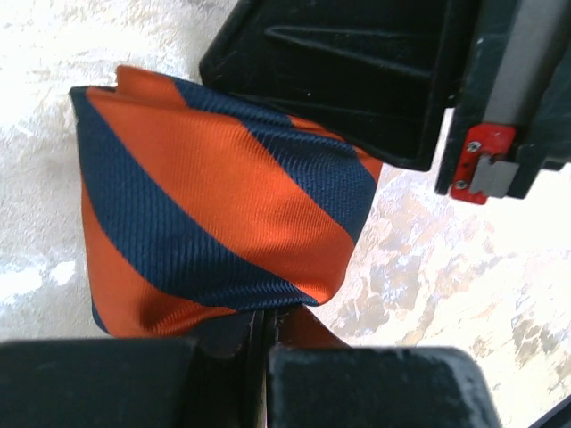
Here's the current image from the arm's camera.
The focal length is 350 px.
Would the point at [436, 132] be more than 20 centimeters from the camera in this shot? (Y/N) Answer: N.
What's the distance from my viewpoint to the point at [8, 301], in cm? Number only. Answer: 11.2
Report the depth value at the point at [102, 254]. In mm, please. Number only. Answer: 85
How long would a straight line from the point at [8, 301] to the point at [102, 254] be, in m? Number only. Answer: 0.056
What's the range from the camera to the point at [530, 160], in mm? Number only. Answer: 63
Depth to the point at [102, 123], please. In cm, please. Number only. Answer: 7.8
